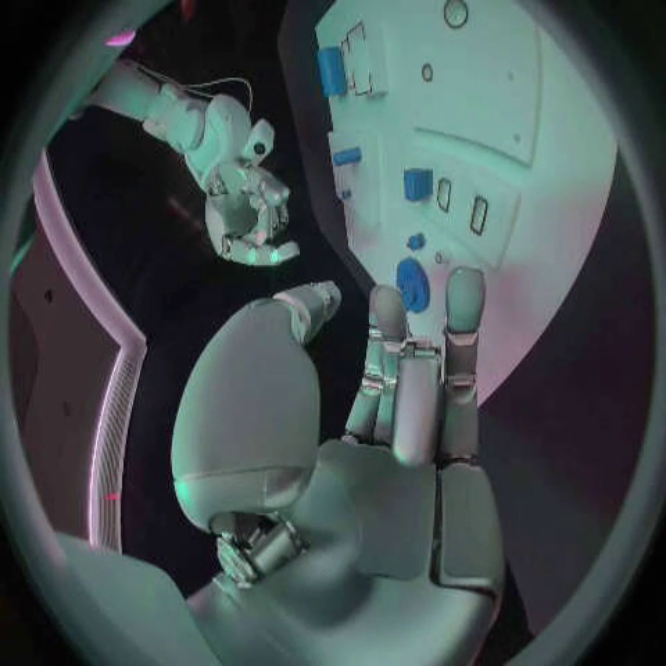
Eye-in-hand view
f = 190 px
[request] Please check if the small blue block located at (416, 181)'s width goes beyond 2 inches. Return a boolean.
[reply] False
[request] Depth of the small blue block located at (416, 181) from the viewer?
[reply] It's 5.1 inches away.
